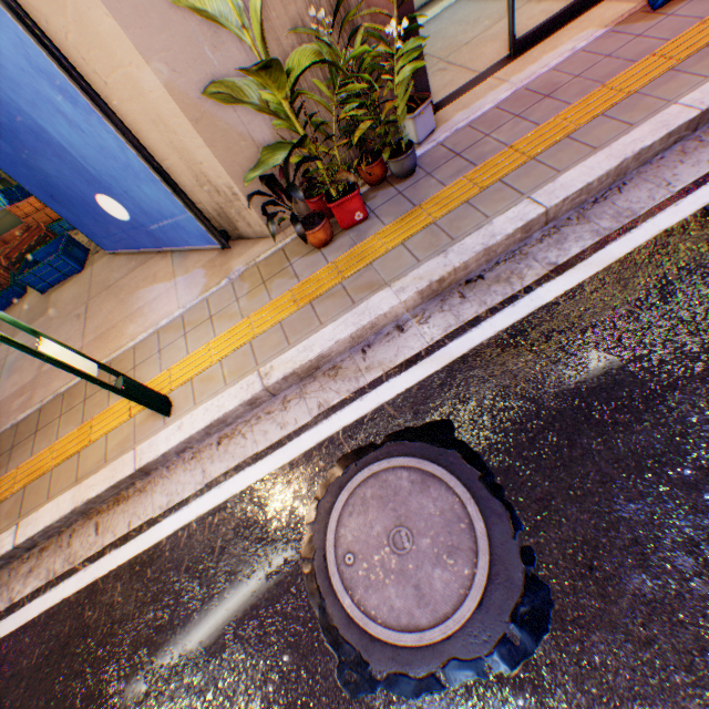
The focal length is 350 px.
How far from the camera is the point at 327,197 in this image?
359 cm

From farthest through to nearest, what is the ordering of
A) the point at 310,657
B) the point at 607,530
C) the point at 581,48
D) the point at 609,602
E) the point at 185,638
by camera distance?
the point at 581,48 > the point at 185,638 > the point at 310,657 > the point at 607,530 > the point at 609,602

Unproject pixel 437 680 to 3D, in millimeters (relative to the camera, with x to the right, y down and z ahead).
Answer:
(432, 1708, 1855)

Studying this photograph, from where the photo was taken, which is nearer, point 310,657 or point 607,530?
point 607,530

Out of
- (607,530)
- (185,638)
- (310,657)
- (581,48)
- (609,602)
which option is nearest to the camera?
(609,602)

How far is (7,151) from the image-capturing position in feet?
13.2

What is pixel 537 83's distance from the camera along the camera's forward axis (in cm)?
374

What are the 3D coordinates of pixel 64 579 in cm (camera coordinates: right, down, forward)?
(-253, 197, 309)

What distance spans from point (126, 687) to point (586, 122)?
5741mm

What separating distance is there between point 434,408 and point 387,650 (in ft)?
4.82

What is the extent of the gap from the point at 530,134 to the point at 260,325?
124 inches

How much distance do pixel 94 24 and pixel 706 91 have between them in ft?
15.6

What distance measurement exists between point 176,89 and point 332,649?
4.24m

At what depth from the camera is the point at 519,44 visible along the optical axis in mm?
4078

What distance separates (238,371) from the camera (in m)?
3.27

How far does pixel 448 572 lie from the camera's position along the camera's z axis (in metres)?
2.07

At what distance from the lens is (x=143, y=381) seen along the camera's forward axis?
3736 mm

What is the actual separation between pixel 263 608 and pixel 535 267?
10.5 feet

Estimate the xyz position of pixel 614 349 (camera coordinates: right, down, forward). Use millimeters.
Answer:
(1715, -33, 2340)

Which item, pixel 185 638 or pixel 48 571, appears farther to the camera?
pixel 48 571

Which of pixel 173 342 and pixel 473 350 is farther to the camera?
pixel 173 342

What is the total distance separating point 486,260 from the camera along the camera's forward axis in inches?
119

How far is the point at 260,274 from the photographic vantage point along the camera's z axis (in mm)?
3908
